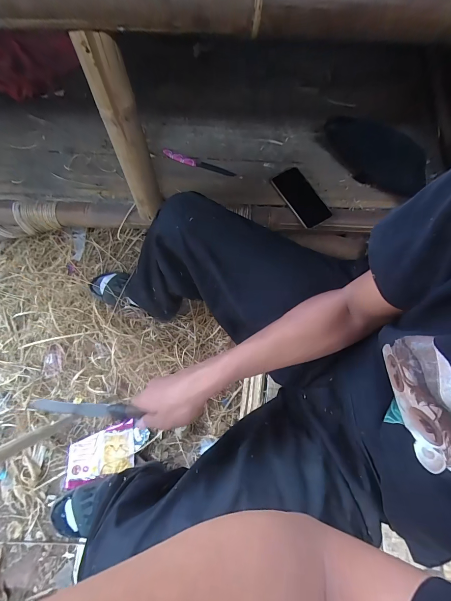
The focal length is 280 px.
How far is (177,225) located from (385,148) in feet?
2.047

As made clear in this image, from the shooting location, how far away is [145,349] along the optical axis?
2.623ft

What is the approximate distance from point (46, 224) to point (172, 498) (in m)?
0.670

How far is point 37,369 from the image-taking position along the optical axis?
0.804 meters

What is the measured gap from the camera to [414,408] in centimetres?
24.5

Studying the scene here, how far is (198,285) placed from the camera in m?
0.486

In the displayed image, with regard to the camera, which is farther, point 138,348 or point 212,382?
point 138,348

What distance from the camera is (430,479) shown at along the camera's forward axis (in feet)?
0.749

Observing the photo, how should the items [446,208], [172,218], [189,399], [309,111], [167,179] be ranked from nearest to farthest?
[446,208]
[189,399]
[172,218]
[167,179]
[309,111]

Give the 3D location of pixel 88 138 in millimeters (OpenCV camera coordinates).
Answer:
(-348, -411, 720)

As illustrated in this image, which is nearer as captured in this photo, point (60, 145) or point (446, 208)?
point (446, 208)

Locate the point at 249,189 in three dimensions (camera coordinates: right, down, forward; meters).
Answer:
(0.061, -0.278, 0.710)

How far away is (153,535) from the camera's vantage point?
0.302 metres

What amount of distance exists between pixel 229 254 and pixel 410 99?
0.729m

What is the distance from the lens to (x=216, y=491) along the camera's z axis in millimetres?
342

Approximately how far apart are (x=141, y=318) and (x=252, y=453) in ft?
1.867

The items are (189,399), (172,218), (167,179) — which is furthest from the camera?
(167,179)

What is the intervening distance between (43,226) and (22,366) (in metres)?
0.405

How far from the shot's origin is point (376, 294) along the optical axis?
0.974 feet

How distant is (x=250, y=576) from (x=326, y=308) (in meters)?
0.276

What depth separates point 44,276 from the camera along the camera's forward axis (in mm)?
868

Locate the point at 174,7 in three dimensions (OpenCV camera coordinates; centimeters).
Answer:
(-5.9, -33.8, 32.6)
